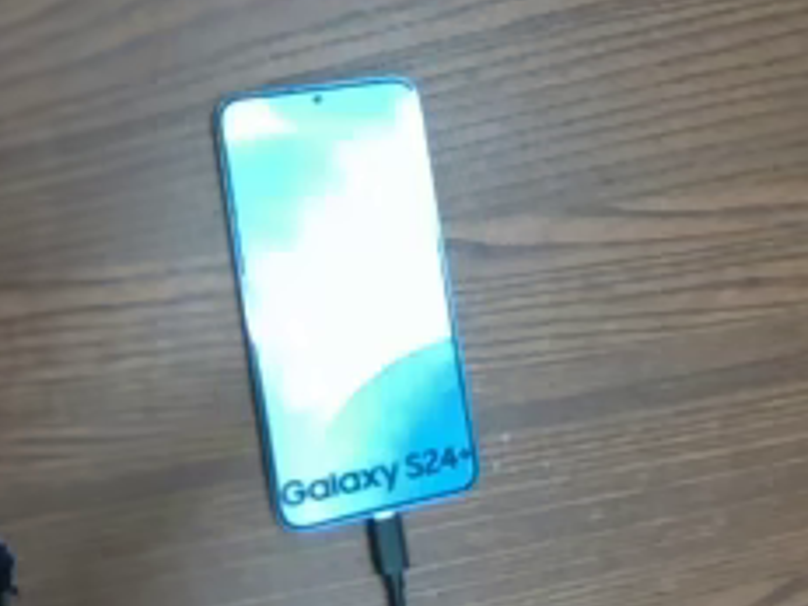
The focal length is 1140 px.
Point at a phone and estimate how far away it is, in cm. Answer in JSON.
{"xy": [327, 166], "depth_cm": 42.3}
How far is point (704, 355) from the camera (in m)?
0.473
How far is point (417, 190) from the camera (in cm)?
43.3
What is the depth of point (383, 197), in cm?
42.9
